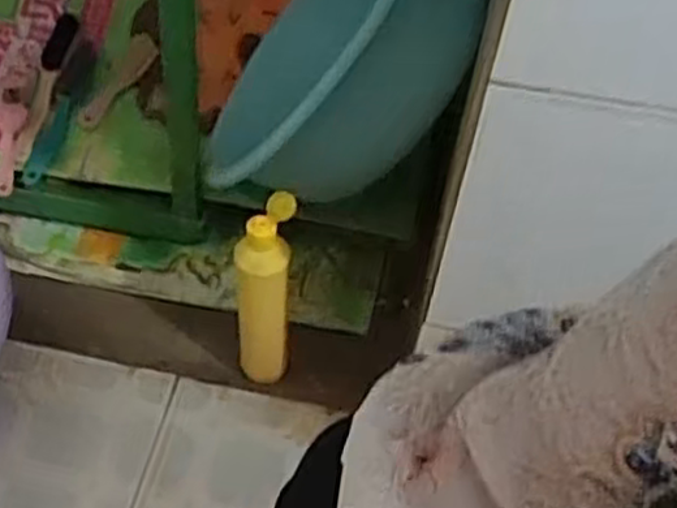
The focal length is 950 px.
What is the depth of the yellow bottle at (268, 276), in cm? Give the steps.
Edges: (274, 192), (262, 384)
True size ≈ 19.1 cm
Size in pixels = √((274 - 262)² + (384 - 192)²) = 192 px
Depth = focal length × true size / size in pixels = 950 × 19.1 / 192 = 94.5 cm
